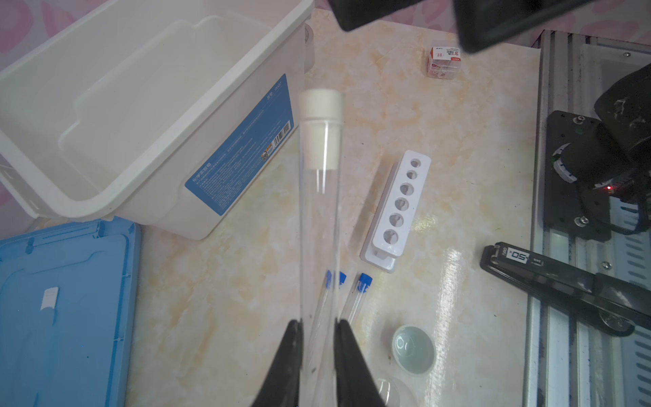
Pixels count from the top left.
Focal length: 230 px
### Would you say the surface at (349, 312) sits under 0.1 m away from the camera?
No.

### Need depth of the surface at (320, 117) from the camera. Reply in plain English.
From where the picture was taken, the surface at (320, 117) is about 0.069 m away.

### Along the viewing direction, how far away is the surface at (527, 52)? Reply in plain English.
From where the picture was taken, the surface at (527, 52) is about 0.443 m away.

### The surface at (141, 22) is how far from the camera? Reply in plain English.
The range from the camera to the surface at (141, 22) is 0.313 m.

### How much more distant from the viewpoint is the surface at (570, 76) than the surface at (402, 277)? Reply in plain English.
The front-to-back separation from the surface at (402, 277) back to the surface at (570, 76) is 0.109 m.

### From this vantage point, how far off is the surface at (276, 224)? Reply in plain English.
The surface at (276, 224) lies at roughly 0.341 m from the camera.

